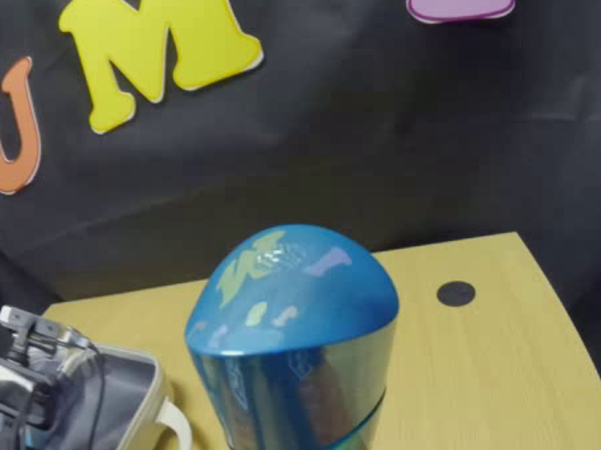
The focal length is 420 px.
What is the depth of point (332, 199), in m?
0.667
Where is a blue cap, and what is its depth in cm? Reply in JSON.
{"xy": [294, 313], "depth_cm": 6.8}
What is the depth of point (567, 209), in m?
0.620
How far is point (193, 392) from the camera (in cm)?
53.2
